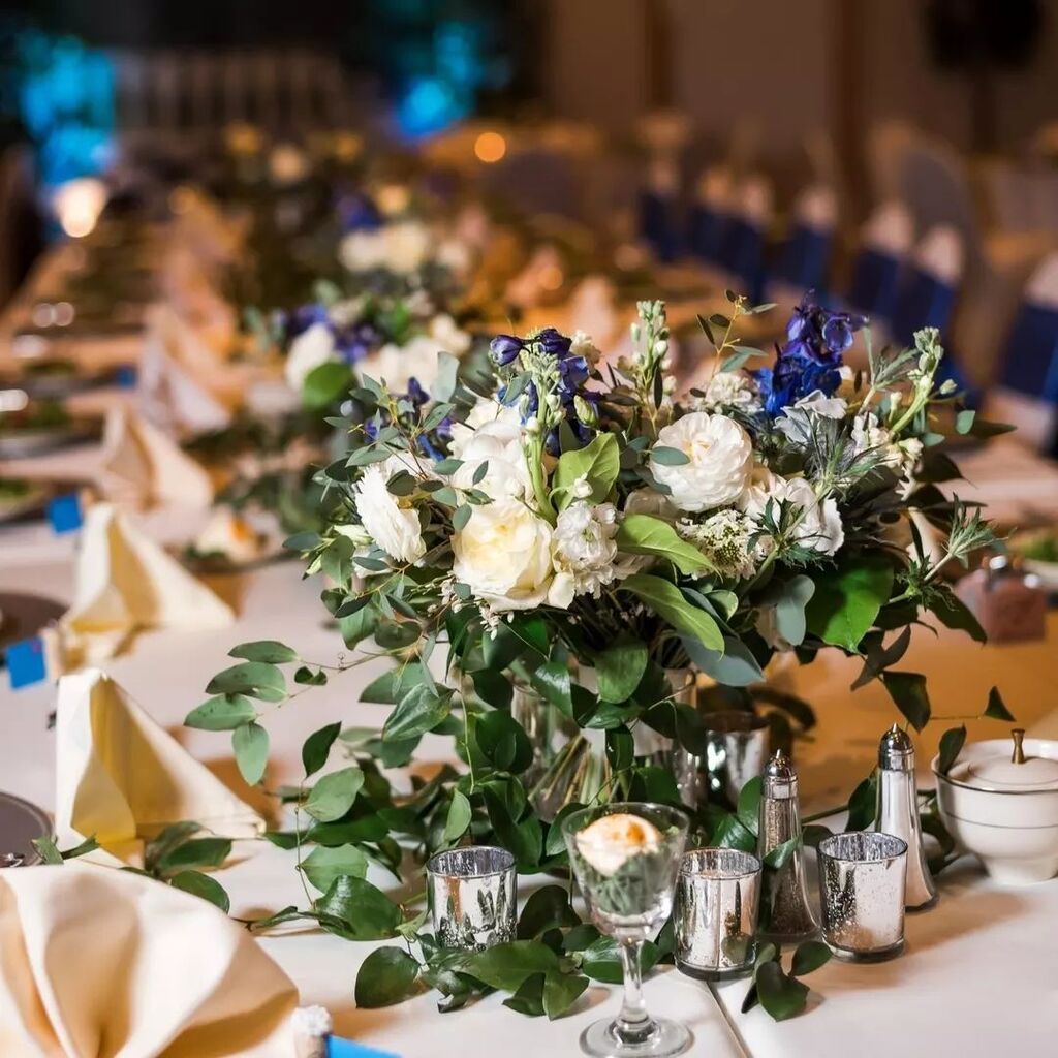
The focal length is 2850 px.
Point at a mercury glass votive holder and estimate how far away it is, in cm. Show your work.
Position in the image: (863, 894)
Edge pixels: (861, 831), (865, 961)
Apparent span = √((865 − 861)² + (961 − 831)²) = 130 px
Real span ≈ 7.1 cm
Distance = focal length × real span ÷ apparent span = 2850 × 7.1 ÷ 130 = 155.7 cm
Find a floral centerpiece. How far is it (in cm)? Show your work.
Position in the image: (595, 587)
Edge pixels: (246, 778), (937, 365)
Apparent span = √((937 − 246)² + (778 − 365)²) = 805 px
Real span ≈ 45.8 cm
Distance = focal length × real span ÷ apparent span = 2850 × 45.8 ÷ 805 = 162.1 cm
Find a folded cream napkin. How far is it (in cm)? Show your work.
Position in the image: (129, 775)
Edge pixels: (55, 719), (258, 836)
Apparent span = √((258 − 55)² + (836 − 719)²) = 234 px
Real span ≈ 14.7 cm
Distance = focal length × real span ÷ apparent span = 2850 × 14.7 ÷ 234 = 179.0 cm
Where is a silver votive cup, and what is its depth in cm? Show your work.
Position in the image: (716, 912)
Edge pixels: (711, 978), (721, 848)
Apparent span = √((721 − 711)² + (978 − 848)²) = 130 px
Real span ≈ 7.0 cm
Distance = focal length × real span ÷ apparent span = 2850 × 7.0 ÷ 130 = 153.5 cm
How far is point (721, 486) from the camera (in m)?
1.559
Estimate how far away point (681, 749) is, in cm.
168.3
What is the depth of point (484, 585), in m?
1.538
